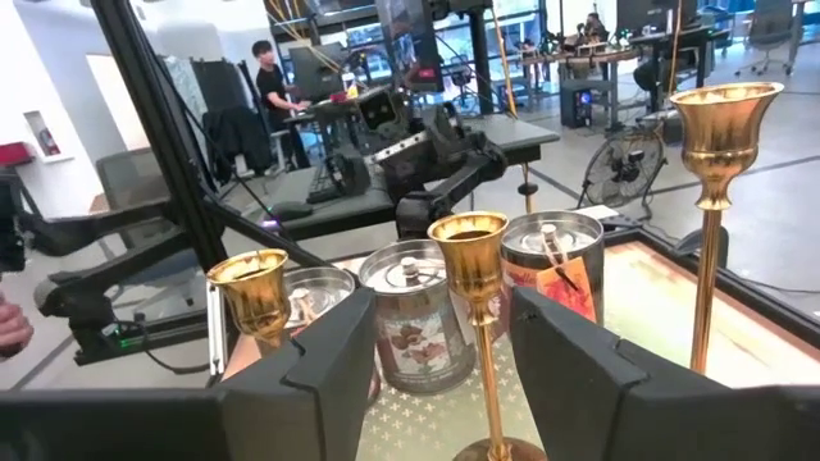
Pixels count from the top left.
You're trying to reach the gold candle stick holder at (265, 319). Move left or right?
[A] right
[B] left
B
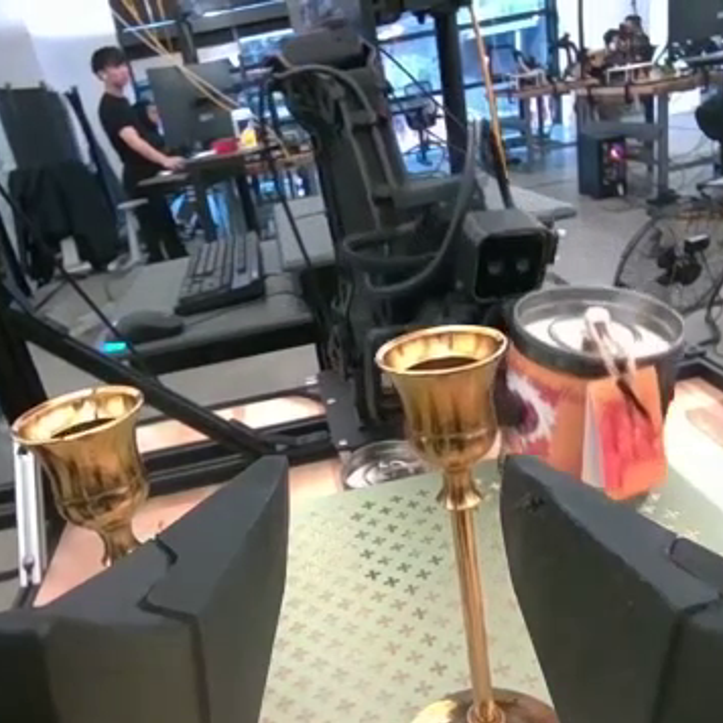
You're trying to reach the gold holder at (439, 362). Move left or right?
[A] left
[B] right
B
